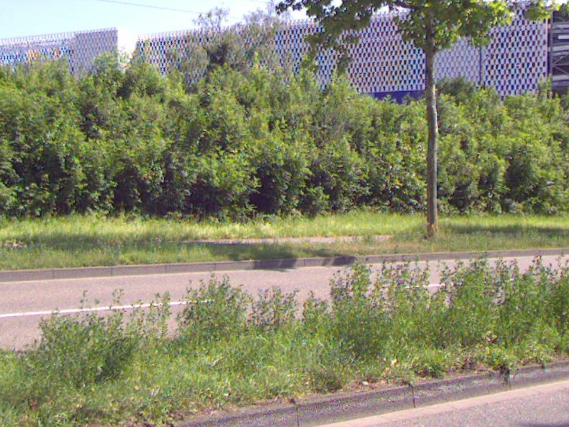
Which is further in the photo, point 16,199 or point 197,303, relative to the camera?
point 16,199

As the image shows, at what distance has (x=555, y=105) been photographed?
51.6m

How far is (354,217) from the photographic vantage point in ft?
90.9

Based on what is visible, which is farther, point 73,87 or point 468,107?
point 468,107

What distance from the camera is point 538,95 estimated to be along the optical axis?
48350 millimetres

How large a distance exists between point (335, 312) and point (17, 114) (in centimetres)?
2231

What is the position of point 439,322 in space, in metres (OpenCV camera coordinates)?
(1.27, 0.87, 6.60)

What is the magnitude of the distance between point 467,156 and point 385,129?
13.1 ft

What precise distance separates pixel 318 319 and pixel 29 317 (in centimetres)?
341

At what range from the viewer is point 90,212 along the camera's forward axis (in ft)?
80.0

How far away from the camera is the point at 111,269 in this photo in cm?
1262

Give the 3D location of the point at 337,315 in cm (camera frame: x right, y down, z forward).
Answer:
(43, 81, 652)

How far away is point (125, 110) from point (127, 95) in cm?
156

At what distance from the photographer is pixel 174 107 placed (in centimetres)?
3290

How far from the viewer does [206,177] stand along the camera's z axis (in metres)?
27.5

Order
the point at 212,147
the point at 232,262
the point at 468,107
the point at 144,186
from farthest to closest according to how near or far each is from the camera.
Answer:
1. the point at 468,107
2. the point at 212,147
3. the point at 144,186
4. the point at 232,262

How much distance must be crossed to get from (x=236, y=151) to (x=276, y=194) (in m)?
2.46

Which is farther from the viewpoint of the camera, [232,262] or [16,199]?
[16,199]

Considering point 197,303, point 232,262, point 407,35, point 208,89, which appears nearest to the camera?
point 197,303

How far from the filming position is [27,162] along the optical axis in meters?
25.2

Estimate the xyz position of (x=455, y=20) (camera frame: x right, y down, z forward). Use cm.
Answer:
(348, -384, 1629)

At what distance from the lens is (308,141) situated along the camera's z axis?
32.0 metres

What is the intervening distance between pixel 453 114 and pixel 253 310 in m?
34.7
